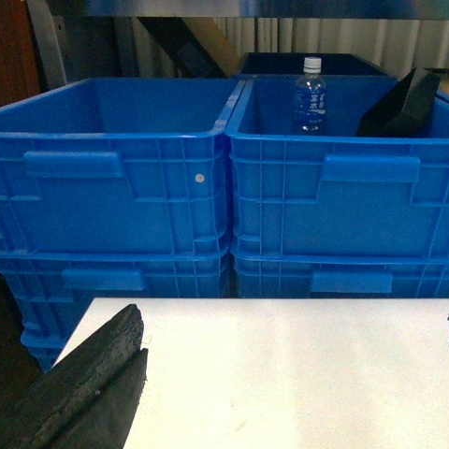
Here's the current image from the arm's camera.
Where does the blue crate located at x=333, y=194 sit laterally compared with the fingertips?
A) right by 69 millimetres
B) left by 69 millimetres

A

Along the approach axis only, how far from the fingertips to the blue crate located at x=333, y=194?
A) 321 millimetres
B) 171 millimetres

A

